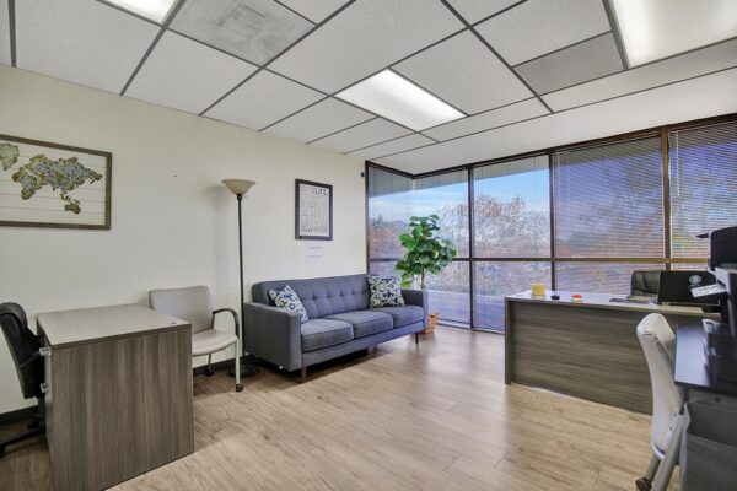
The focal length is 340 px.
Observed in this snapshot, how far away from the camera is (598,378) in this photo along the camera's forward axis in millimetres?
2615

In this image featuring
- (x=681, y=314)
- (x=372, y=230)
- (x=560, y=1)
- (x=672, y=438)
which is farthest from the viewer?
(x=372, y=230)

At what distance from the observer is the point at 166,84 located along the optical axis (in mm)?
2609

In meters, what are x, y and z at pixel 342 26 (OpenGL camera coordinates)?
(-0.16, 1.29, -1.97)

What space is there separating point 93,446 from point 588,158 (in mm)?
5241

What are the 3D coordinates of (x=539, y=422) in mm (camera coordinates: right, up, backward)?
(1194, -1237, -2336)

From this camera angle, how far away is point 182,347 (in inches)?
79.6

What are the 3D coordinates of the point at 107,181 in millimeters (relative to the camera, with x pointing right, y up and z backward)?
(-2133, 527, -2740)

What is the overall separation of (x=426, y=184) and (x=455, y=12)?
12.8 ft

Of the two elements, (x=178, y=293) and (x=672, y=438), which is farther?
(x=178, y=293)

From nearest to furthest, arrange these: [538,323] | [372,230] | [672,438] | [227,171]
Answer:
[672,438] < [538,323] < [227,171] < [372,230]

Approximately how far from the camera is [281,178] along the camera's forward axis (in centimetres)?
395

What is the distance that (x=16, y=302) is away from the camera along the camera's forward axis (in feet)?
7.72

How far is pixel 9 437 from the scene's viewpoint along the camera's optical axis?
2.04 meters

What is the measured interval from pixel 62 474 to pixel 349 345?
221cm

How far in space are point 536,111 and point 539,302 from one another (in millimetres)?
1815

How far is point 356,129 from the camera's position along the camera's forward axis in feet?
11.9

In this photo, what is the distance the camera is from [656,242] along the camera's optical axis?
371 cm

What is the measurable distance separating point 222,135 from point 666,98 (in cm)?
418

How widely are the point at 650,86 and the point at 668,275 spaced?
1554mm

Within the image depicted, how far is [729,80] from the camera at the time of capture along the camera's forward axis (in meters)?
2.67

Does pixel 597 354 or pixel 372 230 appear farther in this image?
pixel 372 230
